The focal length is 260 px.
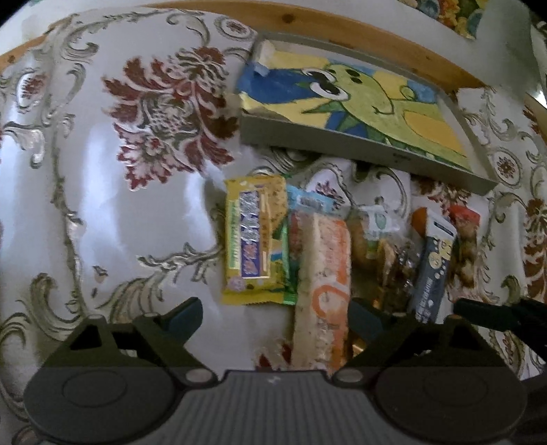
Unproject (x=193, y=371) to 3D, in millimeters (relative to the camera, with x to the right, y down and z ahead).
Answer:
(-22, 39, 58)

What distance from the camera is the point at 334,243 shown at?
19.8cm

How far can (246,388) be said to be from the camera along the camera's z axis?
0.172 feet

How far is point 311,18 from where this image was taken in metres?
0.349

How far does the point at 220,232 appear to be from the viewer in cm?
22.5

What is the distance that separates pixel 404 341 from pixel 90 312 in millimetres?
180

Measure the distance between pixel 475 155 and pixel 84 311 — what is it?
51.8cm

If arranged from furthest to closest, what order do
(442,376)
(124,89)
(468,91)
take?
1. (468,91)
2. (124,89)
3. (442,376)

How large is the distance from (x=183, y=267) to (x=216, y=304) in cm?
3.9

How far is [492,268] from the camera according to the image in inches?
9.98

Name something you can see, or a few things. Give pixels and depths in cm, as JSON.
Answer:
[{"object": "orange-and-white packet", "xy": [322, 275], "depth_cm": 18.3}, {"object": "dark blue packet", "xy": [433, 272], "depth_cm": 21.0}, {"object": "floral-clothed worktop", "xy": [99, 206], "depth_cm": 16.9}, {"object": "yellow packet", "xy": [253, 241], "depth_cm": 20.9}, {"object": "cartoon-painted tray", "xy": [358, 143], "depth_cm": 23.8}]

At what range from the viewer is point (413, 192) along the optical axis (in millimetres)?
280

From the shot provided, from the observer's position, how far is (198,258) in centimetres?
20.3

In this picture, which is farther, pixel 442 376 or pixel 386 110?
pixel 386 110

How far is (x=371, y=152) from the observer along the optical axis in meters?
0.249

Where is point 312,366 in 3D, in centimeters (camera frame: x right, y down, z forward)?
(2.7, 9.8, 15.5)

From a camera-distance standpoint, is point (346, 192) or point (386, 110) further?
point (386, 110)

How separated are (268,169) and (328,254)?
12.3cm
